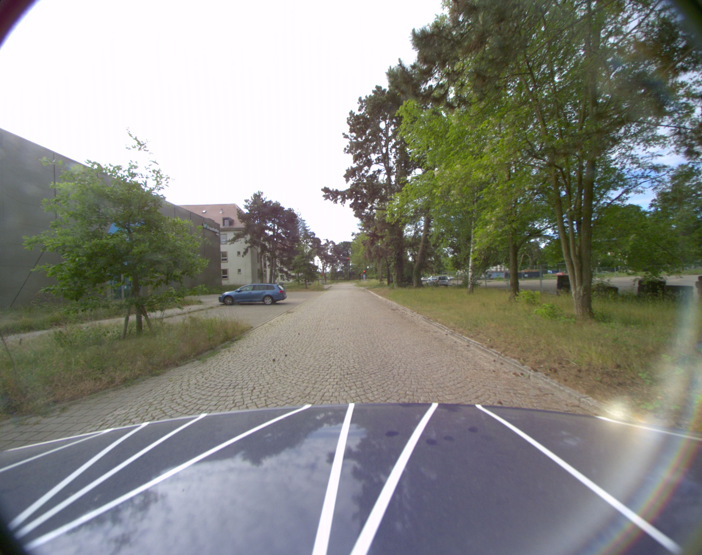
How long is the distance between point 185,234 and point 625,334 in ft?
38.4

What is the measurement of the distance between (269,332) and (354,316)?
3930 millimetres

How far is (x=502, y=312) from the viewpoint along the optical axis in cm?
846

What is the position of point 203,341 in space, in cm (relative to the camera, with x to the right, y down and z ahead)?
(-356, 145, 590)

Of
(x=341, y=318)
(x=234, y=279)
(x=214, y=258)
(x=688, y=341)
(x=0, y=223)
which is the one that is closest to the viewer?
(x=688, y=341)

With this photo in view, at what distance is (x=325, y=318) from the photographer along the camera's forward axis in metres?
10.8

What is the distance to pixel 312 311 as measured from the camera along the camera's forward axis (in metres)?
13.3

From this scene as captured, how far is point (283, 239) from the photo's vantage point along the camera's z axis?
43659 mm

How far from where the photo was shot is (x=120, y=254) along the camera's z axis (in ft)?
18.2

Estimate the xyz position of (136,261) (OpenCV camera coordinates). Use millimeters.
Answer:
(-5115, -431, 5831)

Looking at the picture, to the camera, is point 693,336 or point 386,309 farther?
point 386,309

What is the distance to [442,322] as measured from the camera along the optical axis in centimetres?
810

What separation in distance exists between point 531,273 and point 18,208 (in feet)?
213

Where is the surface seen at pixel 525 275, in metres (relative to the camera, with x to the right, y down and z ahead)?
(34.27, -1.00, 48.93)

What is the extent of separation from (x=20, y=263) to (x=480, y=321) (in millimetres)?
23440

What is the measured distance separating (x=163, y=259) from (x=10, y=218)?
615 inches

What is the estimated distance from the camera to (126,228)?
21.3 feet

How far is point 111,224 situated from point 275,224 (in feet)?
150

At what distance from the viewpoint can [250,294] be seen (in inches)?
658

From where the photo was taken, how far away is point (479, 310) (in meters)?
9.53

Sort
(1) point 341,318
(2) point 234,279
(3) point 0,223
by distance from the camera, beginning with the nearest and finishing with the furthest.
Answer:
(1) point 341,318, (3) point 0,223, (2) point 234,279

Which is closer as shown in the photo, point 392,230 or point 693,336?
point 693,336

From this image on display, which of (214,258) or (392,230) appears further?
(214,258)
